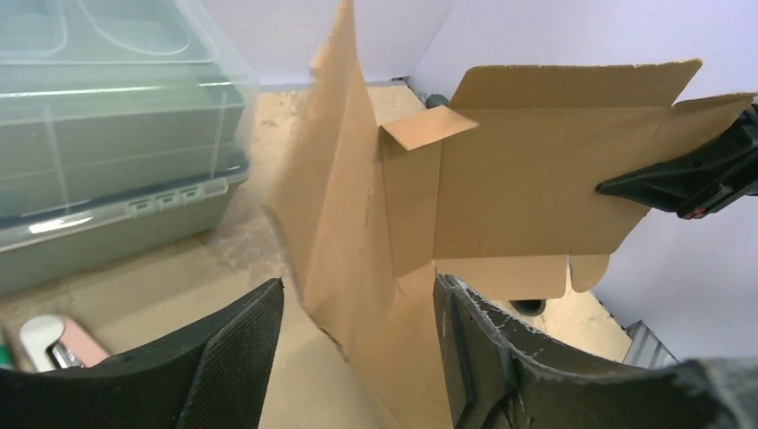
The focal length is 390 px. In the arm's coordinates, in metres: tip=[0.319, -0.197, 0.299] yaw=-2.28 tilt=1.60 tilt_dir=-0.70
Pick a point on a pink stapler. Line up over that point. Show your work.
Pink stapler: at (62, 348)
Going straight down, the gripper lands: below the picture
Gap right in the picture ≈ -0.154 m
Gap up in the picture ≈ 0.049 m
Picture right, in the arm's axes = (cos(yaw), sin(yaw)) = (cos(-2.28), sin(-2.28)) = (-0.651, -0.759)
Picture up, in the arm's axes = (-sin(yaw), cos(yaw)) = (0.759, -0.651)
Move = gap right × picture right + gap up × picture up = -0.154 × (-0.651, -0.759) + 0.049 × (0.759, -0.651) = (0.137, 0.085) m
Goal = tip + move = (0.319, -0.197) + (0.137, 0.085) = (0.456, -0.112) m
Length of the move = √(0.137² + 0.085²) = 0.161 m
Lined up to begin with (within 0.02 m)? 0.161 ≥ 0.02, so no
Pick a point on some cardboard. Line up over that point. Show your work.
Cardboard: at (450, 191)
Going straight down, the gripper lands: below the picture
Gap right in the picture ≈ 0.134 m
Gap up in the picture ≈ 0.214 m
Picture right, in the arm's axes = (cos(yaw), sin(yaw)) = (cos(-2.28), sin(-2.28)) = (-0.651, -0.759)
Picture up, in the arm's axes = (-sin(yaw), cos(yaw)) = (0.759, -0.651)
Move = gap right × picture right + gap up × picture up = 0.134 × (-0.651, -0.759) + 0.214 × (0.759, -0.651) = (0.075, -0.241) m
Goal = tip + move = (0.319, -0.197) + (0.075, -0.241) = (0.394, -0.438) m
Length of the move = √(0.075² + (-0.241)²) = 0.252 m
Lined up to begin with (within 0.02 m)? 0.252 ≥ 0.02, so no
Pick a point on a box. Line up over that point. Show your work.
Box: at (130, 91)
Going straight down, the gripper lands: below the picture
Gap right in the picture ≈ -0.146 m
Gap up in the picture ≈ 0.150 m
Picture right, in the arm's axes = (cos(yaw), sin(yaw)) = (cos(-2.28), sin(-2.28)) = (-0.651, -0.759)
Picture up, in the arm's axes = (-sin(yaw), cos(yaw)) = (0.759, -0.651)
Move = gap right × picture right + gap up × picture up = -0.146 × (-0.651, -0.759) + 0.150 × (0.759, -0.651) = (0.209, 0.013) m
Goal = tip + move = (0.319, -0.197) + (0.209, 0.013) = (0.528, -0.184) m
Length of the move = √(0.209² + 0.013²) = 0.209 m
Lined up to begin with (within 0.02 m)? 0.209 ≥ 0.02, so no
